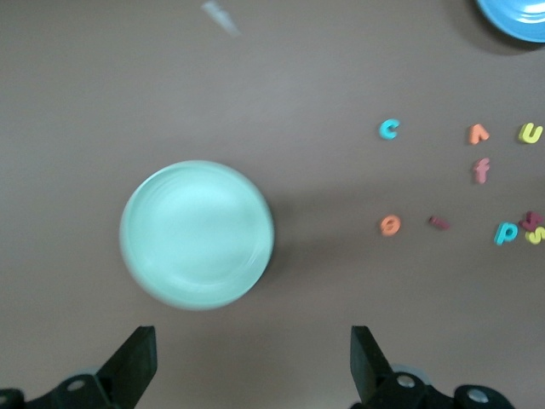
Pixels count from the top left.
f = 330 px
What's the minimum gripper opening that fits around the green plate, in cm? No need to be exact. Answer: 20 centimeters.
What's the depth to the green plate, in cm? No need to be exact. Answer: 45 centimeters.
